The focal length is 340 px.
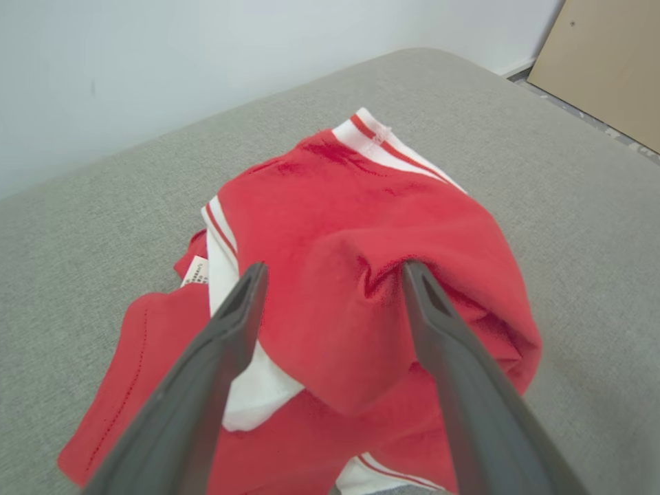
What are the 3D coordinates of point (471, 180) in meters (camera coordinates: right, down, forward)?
(0.134, -0.063, 0.318)

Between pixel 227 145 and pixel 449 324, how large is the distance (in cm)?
30.5

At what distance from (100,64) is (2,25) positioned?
0.094 m

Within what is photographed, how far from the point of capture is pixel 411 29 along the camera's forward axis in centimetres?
69.0

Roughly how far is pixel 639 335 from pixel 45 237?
464 mm

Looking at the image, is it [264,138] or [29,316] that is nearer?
[29,316]

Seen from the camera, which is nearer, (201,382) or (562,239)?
(201,382)

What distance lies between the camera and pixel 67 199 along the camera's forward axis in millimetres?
278

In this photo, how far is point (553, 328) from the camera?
0.239 m

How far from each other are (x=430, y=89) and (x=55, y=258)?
0.434 m

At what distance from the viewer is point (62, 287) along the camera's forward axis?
0.220 metres

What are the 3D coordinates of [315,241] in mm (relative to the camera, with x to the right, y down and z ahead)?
(-6, -2, 142)

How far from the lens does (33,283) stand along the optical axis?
222 millimetres

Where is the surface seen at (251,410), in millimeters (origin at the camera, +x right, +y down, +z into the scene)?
(-34, 71, 142)

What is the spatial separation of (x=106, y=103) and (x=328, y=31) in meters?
0.368

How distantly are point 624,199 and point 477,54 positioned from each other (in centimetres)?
73.4

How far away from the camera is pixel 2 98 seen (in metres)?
0.356

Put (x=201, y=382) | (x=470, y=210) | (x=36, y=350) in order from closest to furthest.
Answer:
1. (x=201, y=382)
2. (x=470, y=210)
3. (x=36, y=350)

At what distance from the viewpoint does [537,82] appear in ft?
3.702

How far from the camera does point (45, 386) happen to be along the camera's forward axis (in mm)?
181

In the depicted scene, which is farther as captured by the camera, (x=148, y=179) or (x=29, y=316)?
(x=148, y=179)

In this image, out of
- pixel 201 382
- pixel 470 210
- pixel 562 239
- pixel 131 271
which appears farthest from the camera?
pixel 562 239

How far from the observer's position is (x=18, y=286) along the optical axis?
22.0cm
